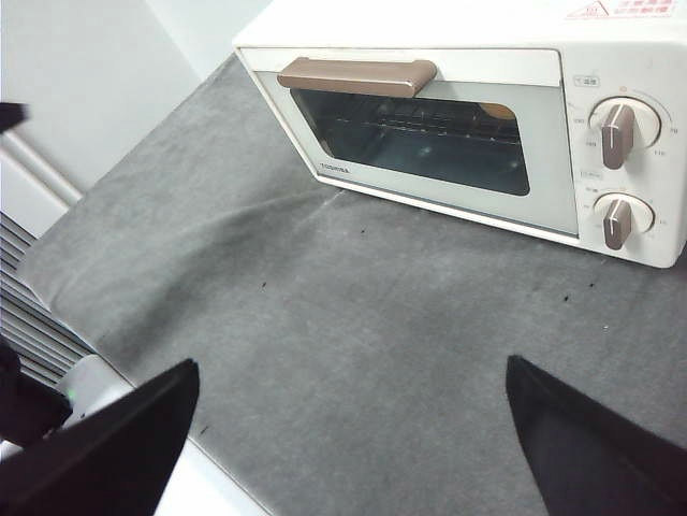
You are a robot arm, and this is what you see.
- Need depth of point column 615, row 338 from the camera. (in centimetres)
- 35.2 centimetres
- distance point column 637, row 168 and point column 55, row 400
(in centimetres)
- 55.7 centimetres
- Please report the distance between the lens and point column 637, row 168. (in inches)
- 11.3 inches
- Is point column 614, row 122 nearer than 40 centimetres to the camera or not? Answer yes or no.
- Yes
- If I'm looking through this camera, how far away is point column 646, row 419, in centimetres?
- 31.4 centimetres
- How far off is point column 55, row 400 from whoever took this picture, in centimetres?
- 50.1 centimetres
